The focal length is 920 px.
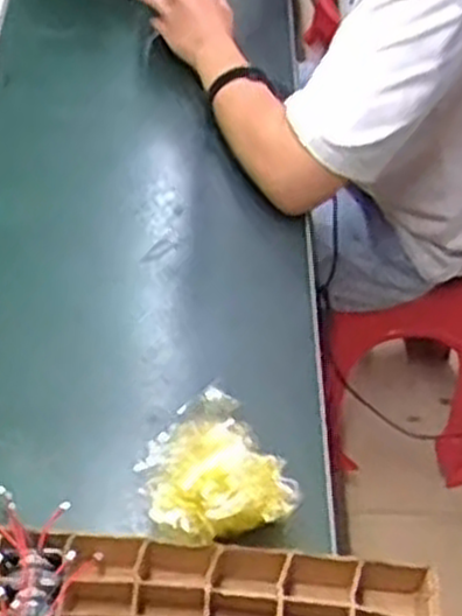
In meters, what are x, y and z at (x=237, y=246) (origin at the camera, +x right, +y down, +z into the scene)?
(0.006, -0.064, 1.017)

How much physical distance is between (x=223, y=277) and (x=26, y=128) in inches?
15.43

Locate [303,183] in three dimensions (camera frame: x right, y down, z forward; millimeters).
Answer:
(75, -127, 1000)

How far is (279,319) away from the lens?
3.049 feet

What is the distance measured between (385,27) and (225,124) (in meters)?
0.202

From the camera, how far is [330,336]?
144.6 cm

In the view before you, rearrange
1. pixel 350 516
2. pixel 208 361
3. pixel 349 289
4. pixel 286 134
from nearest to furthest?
pixel 208 361
pixel 286 134
pixel 349 289
pixel 350 516

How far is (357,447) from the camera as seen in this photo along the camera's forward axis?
5.179ft

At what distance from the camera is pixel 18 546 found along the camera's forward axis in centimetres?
69.0

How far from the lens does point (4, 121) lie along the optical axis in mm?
1226

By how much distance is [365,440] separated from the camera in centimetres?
156.6

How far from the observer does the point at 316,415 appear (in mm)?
830

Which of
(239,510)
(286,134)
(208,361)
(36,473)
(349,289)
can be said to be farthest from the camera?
(349,289)

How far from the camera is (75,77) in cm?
127.8

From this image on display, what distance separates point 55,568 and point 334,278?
749 millimetres

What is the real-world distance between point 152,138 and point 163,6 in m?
0.188

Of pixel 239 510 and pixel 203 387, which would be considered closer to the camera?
pixel 239 510

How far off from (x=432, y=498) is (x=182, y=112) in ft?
2.692

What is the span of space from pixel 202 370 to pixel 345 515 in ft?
2.622

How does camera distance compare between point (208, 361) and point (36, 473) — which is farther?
point (208, 361)

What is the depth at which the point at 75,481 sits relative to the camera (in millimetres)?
808

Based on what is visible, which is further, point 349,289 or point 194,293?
point 349,289

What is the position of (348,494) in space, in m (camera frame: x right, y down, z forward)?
(0.207, 0.328, 1.607)
